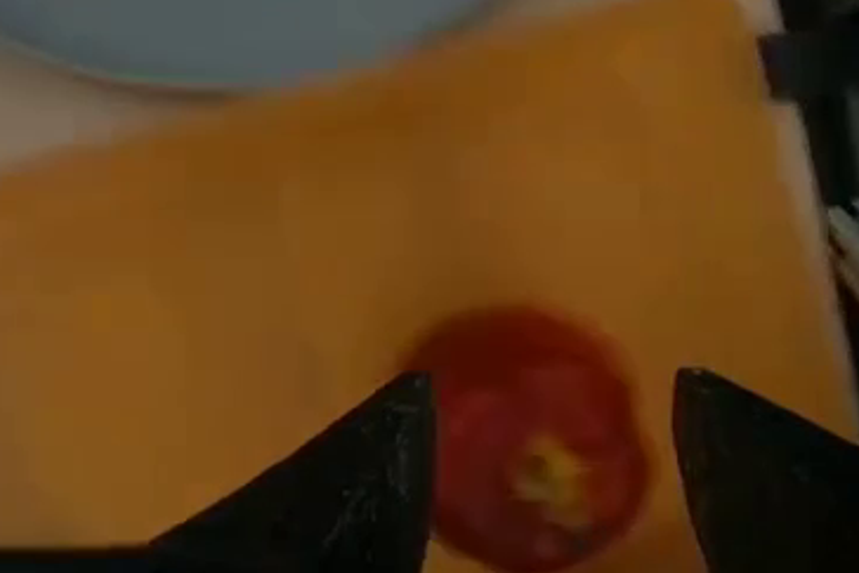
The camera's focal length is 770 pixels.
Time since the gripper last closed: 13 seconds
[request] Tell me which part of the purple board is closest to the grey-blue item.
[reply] The board is orange rather than purple, and its upper edge is closest to the grey-blue item.
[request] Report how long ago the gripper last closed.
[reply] The gripper last closed 13 seconds ago.
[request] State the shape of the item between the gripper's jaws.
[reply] It is roughly round.
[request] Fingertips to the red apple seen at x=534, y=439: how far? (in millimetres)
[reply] Approximately 101 mm.
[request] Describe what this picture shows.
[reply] A dim, blurry close-up shows two dark gripper jaws on either side of a red object with a yellowish patch, on an orange surface with part of a grey-blue item at the top.
